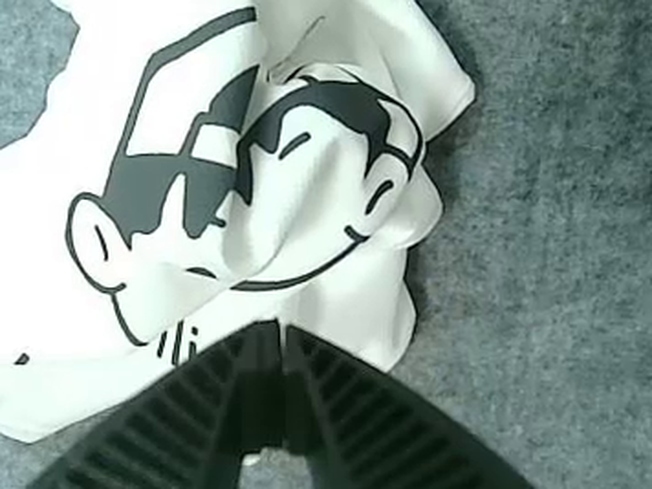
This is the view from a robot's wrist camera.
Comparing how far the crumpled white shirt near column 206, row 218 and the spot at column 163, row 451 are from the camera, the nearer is the spot at column 163, row 451.
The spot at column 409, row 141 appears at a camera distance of 22.6 cm.
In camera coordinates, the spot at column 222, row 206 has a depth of 19.3 cm.
